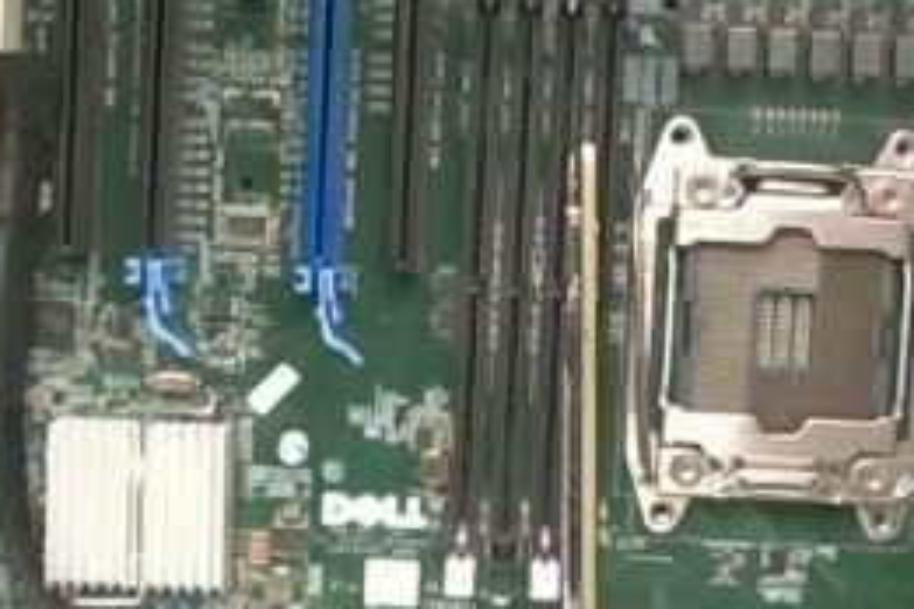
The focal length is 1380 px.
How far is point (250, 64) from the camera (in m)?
0.343
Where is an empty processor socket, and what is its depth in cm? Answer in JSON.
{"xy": [786, 327], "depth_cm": 34.4}
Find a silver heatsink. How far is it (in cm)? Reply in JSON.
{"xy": [141, 502], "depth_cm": 34.0}
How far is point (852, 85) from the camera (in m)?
0.345
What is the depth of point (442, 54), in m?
0.343
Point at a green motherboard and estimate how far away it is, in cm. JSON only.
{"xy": [222, 278], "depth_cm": 34.5}
